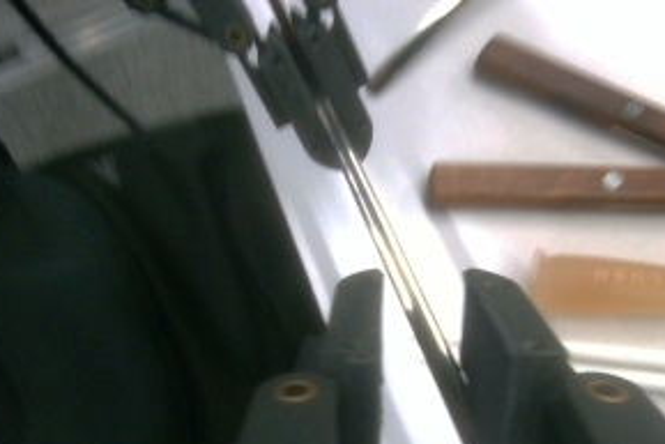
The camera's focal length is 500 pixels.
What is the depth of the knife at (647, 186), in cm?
16.7
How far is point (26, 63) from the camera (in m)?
1.091
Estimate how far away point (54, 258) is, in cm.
23.3
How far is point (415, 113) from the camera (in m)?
0.199
